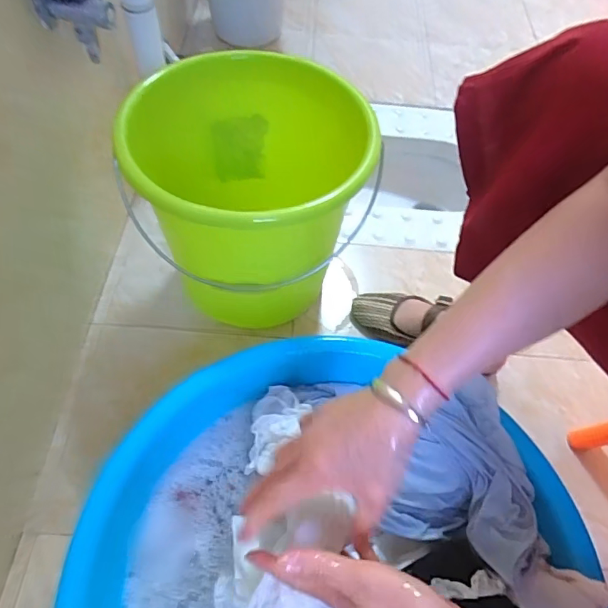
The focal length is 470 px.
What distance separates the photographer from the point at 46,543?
580 mm

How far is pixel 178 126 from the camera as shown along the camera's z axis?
0.711m

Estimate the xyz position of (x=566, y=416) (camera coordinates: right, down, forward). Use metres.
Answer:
(0.395, 0.169, 0.702)

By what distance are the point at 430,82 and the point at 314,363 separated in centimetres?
93.0

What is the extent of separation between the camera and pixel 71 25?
56.7cm

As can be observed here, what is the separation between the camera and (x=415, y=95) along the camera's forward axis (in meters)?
1.142

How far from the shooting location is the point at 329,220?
20.74 inches

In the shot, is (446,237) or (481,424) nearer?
(481,424)

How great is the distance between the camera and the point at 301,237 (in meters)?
0.531

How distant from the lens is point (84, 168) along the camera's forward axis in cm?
66.5

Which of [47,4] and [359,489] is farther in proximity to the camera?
[47,4]

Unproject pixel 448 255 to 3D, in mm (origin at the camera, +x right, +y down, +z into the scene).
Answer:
(273, -92, 883)

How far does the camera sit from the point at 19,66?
53.0cm

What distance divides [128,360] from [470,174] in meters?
0.545

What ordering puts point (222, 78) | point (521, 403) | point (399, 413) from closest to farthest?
point (399, 413)
point (222, 78)
point (521, 403)

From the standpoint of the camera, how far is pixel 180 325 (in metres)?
0.750

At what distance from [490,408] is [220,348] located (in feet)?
1.357

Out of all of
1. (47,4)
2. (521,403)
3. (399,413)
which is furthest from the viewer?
(521,403)

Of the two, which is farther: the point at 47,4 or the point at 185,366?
the point at 185,366

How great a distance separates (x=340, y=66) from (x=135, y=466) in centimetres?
112.1

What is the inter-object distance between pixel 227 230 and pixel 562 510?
1.505 ft

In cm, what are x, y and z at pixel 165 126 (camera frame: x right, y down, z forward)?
(-20.9, -26.7, 70.2)

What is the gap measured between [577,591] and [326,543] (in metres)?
0.240
